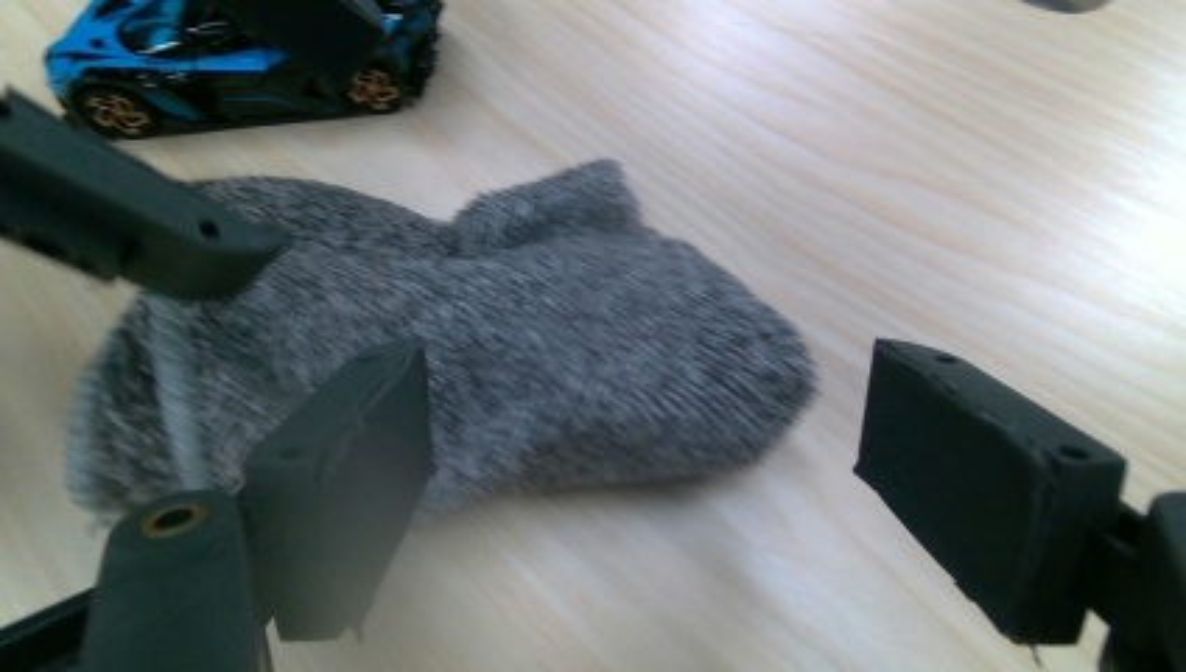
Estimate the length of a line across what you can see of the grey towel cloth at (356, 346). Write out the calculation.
Physical size ≈ 13.5 cm
Opposite edges: (96, 359), (789, 327)
Size in the image = √((789 − 96)² + (359 − 327)²) = 694 px
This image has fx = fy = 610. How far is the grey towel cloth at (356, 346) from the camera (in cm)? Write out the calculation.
Depth = focal length × physical size ÷ size in the image = 610 × 13.5 ÷ 694 = 11.9 cm
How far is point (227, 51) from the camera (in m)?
0.206
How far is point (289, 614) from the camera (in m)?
0.064
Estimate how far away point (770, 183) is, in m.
0.207
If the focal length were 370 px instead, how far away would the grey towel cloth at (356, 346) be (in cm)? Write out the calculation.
Depth = focal length × physical size ÷ size in the image = 370 × 13.5 ÷ 694 = 7.2 cm
